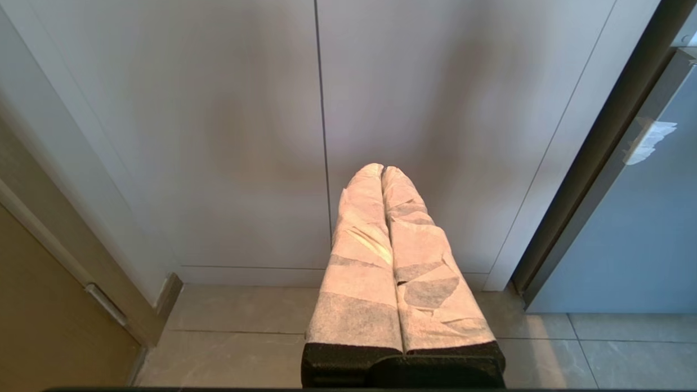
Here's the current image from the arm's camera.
Q1. Compute the depth of the surface at [649, 317] in camera coordinates. Answer in millimeters. A rough figure will do.
A1. around 1105 mm

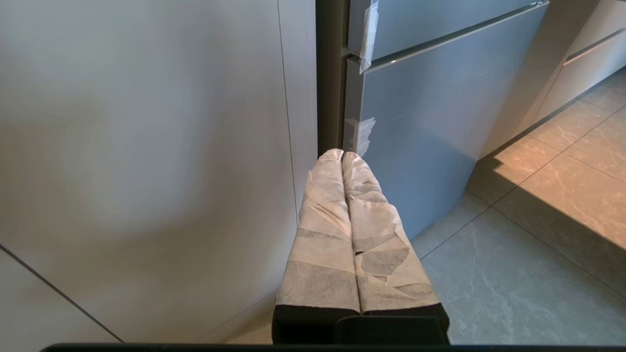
Q2. Compute the depth of the surface at [177, 64] in camera coordinates. Answer in millimeters. A rough figure will do.
A2. around 433 mm

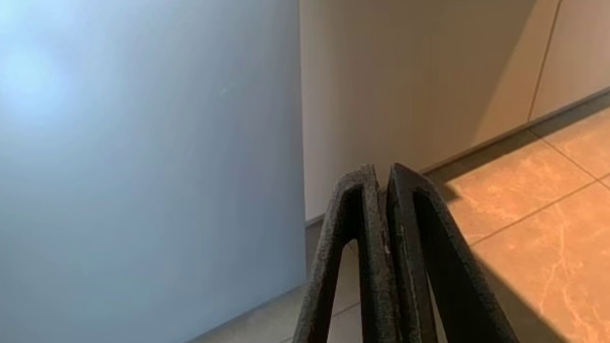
Q3. Compute the depth of the surface at [568, 147] in camera coordinates. Answer in millimeters. A rough figure will do.
A3. around 1553 mm

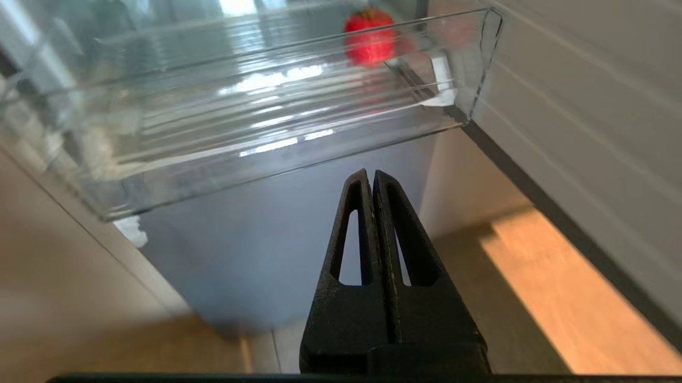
Q4. Compute the depth of the surface at [557, 186] in camera coordinates. Answer in millimeters. A rough figure will do.
A4. around 369 mm

